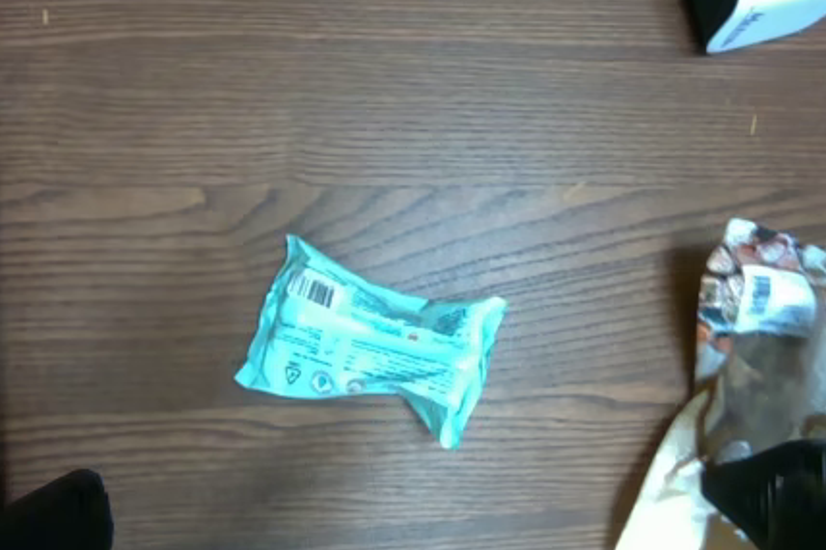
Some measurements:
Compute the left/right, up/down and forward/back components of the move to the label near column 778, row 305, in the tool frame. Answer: Right: 19.9 cm, down: 9.6 cm and forward: 24.7 cm
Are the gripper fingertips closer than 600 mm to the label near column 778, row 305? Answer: Yes
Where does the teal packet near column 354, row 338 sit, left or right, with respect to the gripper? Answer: Left
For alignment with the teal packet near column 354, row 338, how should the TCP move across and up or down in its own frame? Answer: Left: 4.0 cm and down: 9.7 cm
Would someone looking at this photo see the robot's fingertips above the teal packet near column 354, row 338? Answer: No
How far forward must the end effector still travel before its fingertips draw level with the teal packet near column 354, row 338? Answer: 21.1 cm
